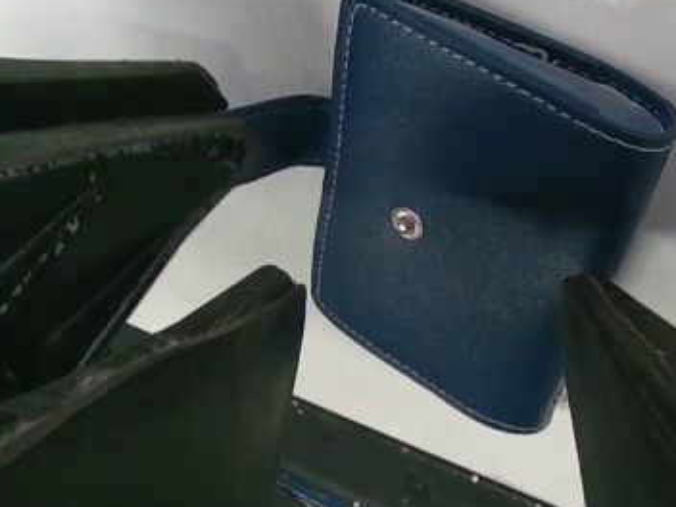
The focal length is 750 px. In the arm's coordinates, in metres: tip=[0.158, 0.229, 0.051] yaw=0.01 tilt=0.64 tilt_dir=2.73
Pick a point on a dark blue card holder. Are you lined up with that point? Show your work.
Dark blue card holder: at (494, 158)
Spot straight below the gripper: (485, 231)
Error right in the image ≈ 0.001 m
Error up in the image ≈ 0.019 m
Image right, in the arm's axes = (cos(yaw), sin(yaw)) = (cos(0.01), sin(0.01)) = (1.000, 0.010)
Image up, in the arm's axes = (-sin(yaw), cos(yaw)) = (-0.010, 1.000)
Move = error right × image right + error up × image up = 0.001 × (1.000, 0.010) + 0.019 × (-0.010, 1.000) = (0.001, 0.019) m
New position = tip + move = (0.158, 0.229) + (0.001, 0.019) = (0.159, 0.248) m
Length of the move = √(0.001² + 0.019²) = 0.019 m
Lined up (within 0.02 m)? 0.019 < 0.02, so yes
